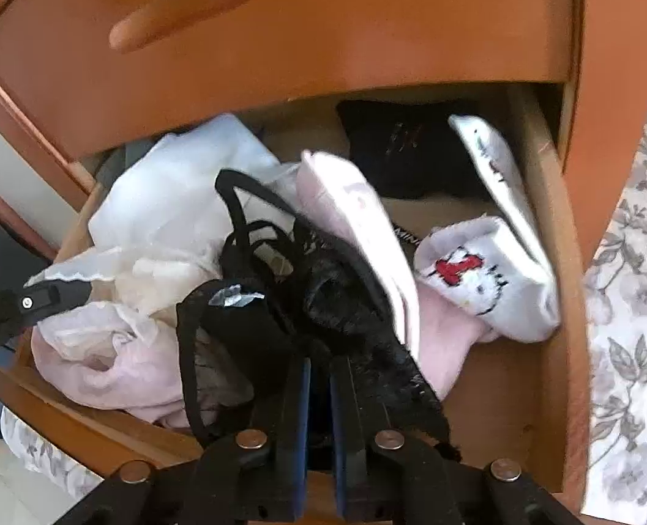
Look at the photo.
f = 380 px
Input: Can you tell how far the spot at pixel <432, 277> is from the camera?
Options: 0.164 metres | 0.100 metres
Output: 0.164 metres
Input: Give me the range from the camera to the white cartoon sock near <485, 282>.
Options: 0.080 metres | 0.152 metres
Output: 0.152 metres
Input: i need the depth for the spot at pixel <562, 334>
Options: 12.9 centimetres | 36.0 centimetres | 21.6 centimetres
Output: 12.9 centimetres
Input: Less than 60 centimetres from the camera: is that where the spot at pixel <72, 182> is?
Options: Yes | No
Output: Yes
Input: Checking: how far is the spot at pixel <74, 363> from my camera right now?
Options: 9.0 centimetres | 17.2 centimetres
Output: 17.2 centimetres
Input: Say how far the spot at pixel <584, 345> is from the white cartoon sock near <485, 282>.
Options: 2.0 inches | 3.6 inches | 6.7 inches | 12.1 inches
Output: 2.0 inches
